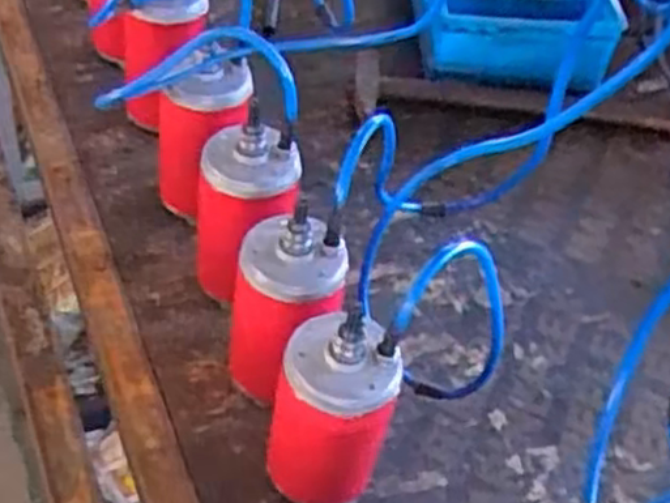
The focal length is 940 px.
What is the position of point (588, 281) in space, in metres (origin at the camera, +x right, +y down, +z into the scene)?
(0.220, 0.027, 0.836)

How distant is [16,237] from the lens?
804 millimetres

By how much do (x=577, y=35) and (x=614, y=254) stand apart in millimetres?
231

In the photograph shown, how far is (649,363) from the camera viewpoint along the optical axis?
0.782 meters

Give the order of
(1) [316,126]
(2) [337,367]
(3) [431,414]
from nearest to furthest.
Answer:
1. (2) [337,367]
2. (3) [431,414]
3. (1) [316,126]

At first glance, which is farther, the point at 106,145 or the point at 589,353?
the point at 106,145

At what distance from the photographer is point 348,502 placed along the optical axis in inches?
25.98

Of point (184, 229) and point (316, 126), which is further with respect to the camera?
point (316, 126)

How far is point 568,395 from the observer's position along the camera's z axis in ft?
2.493

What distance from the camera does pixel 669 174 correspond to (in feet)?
3.070

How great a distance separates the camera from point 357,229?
2.860 ft

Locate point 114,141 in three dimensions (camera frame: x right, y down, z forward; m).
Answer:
(-0.210, -0.104, 0.889)

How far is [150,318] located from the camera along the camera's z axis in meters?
0.769

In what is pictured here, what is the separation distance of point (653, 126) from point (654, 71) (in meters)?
0.090

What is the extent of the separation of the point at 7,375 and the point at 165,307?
92.1cm

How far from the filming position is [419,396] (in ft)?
2.375

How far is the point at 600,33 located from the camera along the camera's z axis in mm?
950

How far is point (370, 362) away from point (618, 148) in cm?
48.1

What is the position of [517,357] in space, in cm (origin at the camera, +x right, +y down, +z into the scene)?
(15.0, 8.7, 78.1)

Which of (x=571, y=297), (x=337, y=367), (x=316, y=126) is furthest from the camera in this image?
(x=316, y=126)

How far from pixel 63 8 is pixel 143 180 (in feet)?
0.909

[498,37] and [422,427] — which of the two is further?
[498,37]

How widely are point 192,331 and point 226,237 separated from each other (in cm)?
10.3
